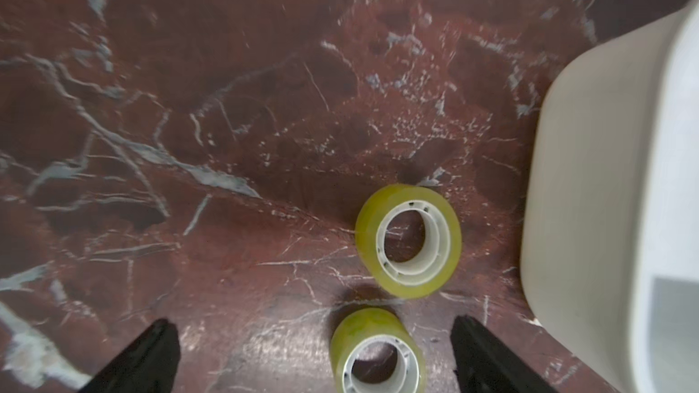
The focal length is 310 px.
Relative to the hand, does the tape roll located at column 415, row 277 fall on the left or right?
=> Right
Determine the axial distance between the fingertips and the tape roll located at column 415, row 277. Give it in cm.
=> About 4.0 centimeters
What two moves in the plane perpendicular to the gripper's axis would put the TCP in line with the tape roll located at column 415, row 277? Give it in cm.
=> Right by 4.6 centimeters, then down by 2.1 centimeters
